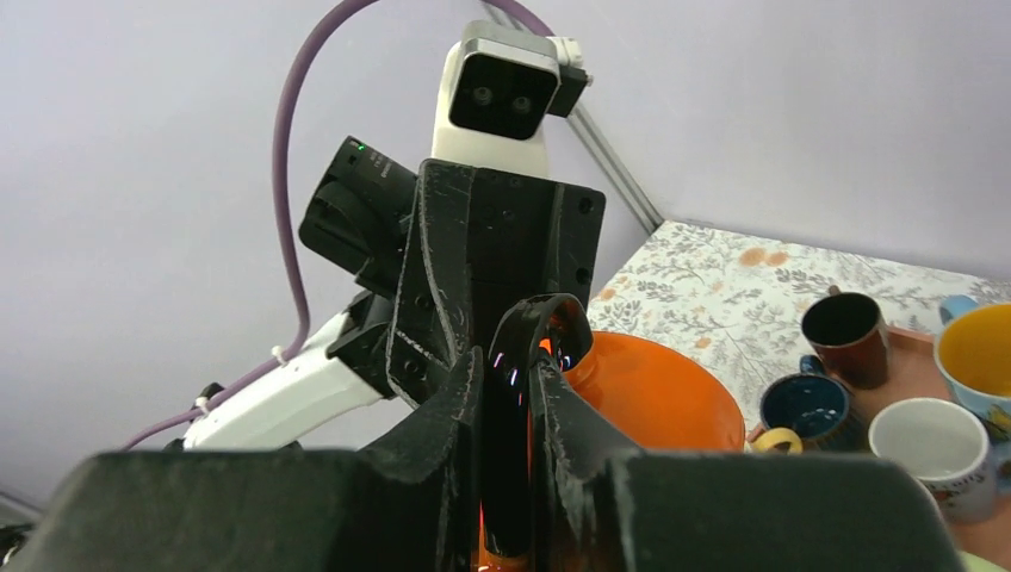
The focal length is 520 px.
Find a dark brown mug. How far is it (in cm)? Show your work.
Pixel: (844, 327)
Edges: (825, 366), (881, 312)
Span in the image = √((881 − 825)² + (366 − 312)²) = 78 px
True span ≈ 7.0 cm
Distance from the camera = focal length × true span ÷ span in the image = 520 × 7.0 ÷ 78 = 46.7 cm
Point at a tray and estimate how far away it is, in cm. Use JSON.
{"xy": [917, 381], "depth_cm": 48.5}
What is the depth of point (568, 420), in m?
0.089
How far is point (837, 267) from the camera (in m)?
0.655
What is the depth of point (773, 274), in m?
0.717
